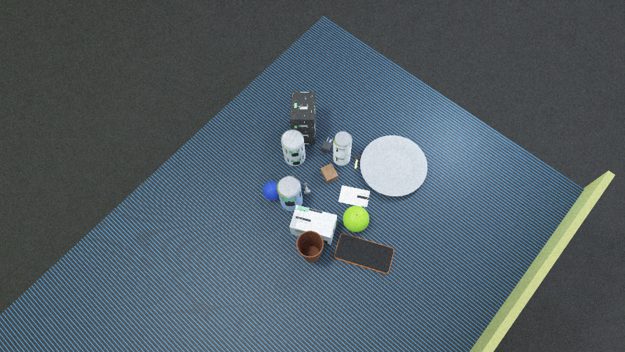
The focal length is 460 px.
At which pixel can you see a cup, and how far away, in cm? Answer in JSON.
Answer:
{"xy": [310, 245], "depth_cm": 131.3}

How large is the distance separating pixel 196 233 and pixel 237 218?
0.416 feet

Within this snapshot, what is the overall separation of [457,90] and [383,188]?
137.7 centimetres

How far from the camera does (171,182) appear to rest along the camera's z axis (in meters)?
1.411

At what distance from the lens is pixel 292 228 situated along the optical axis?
4.187ft

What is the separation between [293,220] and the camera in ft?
4.175

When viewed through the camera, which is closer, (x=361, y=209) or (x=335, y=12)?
(x=361, y=209)

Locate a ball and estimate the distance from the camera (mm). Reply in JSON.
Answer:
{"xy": [270, 191], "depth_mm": 1330}

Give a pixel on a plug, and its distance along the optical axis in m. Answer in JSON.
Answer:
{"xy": [326, 146], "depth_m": 1.410}

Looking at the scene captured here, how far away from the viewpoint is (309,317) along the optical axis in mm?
1242

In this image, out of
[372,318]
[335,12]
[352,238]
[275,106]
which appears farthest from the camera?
[335,12]

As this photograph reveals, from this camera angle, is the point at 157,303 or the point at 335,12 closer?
the point at 157,303

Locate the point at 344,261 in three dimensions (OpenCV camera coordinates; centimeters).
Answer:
(9.0, 24.0, 129.3)

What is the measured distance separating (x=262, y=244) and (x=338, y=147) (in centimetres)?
35.3

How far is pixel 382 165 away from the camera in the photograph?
140.6 cm

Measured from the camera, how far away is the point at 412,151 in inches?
55.63

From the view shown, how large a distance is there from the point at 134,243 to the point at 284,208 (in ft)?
1.469

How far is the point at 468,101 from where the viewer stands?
2.482 meters

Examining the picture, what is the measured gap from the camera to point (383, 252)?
1297 millimetres

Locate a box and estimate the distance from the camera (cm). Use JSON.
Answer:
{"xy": [313, 223], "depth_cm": 126.8}

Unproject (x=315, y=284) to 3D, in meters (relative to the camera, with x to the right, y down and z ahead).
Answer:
(0.009, 0.301, 1.276)
